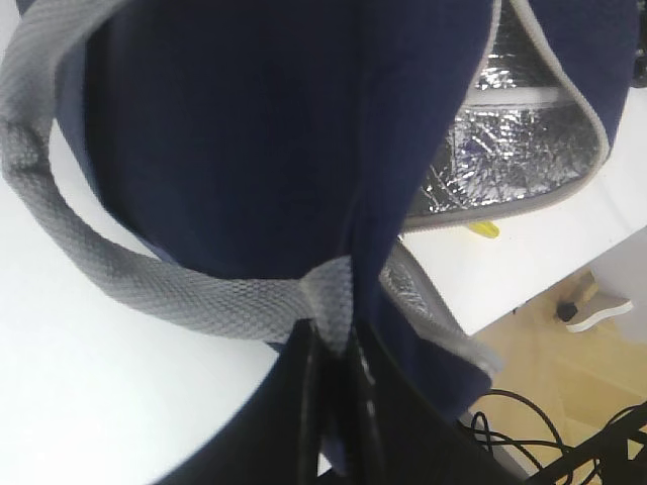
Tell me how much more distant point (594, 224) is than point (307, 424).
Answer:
328 mm.
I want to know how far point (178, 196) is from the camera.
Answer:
161 mm.
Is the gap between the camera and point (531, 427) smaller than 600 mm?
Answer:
No.
